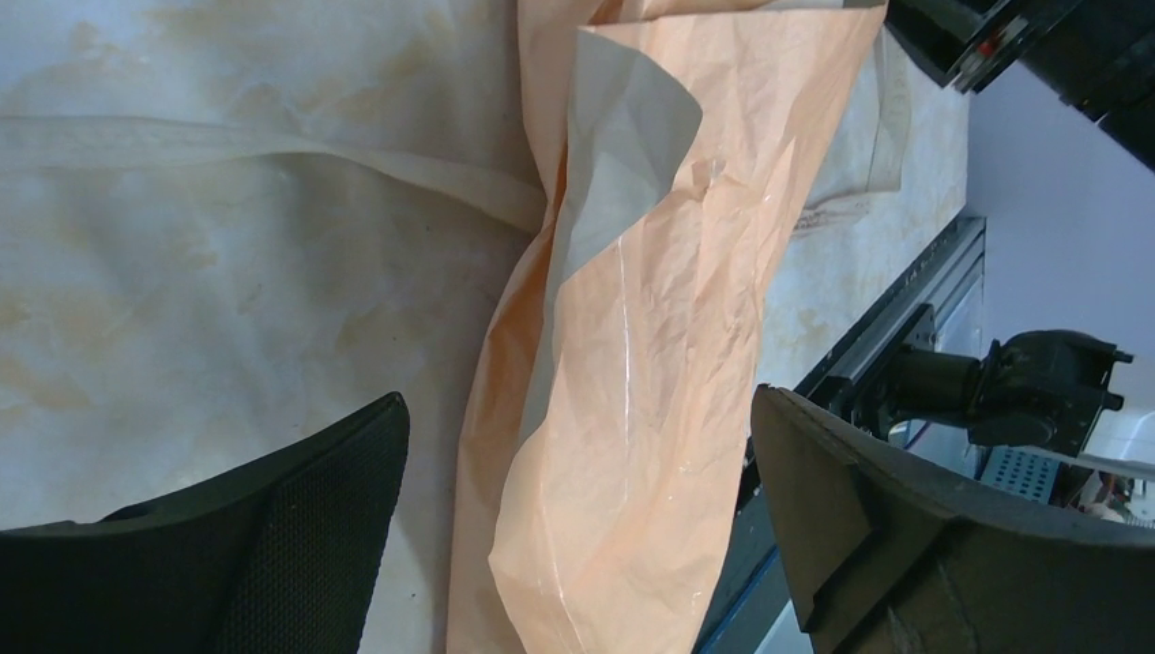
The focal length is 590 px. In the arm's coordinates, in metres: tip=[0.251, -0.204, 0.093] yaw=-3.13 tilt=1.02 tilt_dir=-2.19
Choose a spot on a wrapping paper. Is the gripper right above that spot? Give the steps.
Wrapping paper: pixel (604, 432)
Going straight down, the gripper lands at: (429, 362)
Gap right in the picture ≈ 0.032 m
Gap up in the picture ≈ -0.019 m
Picture right, in the arm's axes = (cos(yaw), sin(yaw)) = (cos(-3.13), sin(-3.13)) = (-1.000, -0.012)
Picture up, in the arm's axes = (-sin(yaw), cos(yaw)) = (0.012, -1.000)
Move = gap right × picture right + gap up × picture up = 0.032 × (-1.000, -0.012) + (-0.019) × (0.012, -1.000) = (-0.032, 0.019) m
Goal = tip + move = (0.251, -0.204) + (-0.032, 0.019) = (0.219, -0.185) m
Length of the move = √((-0.032)² + 0.019²) = 0.037 m
Lined up (within 0.02 m)? 0.037 ≥ 0.02, so no
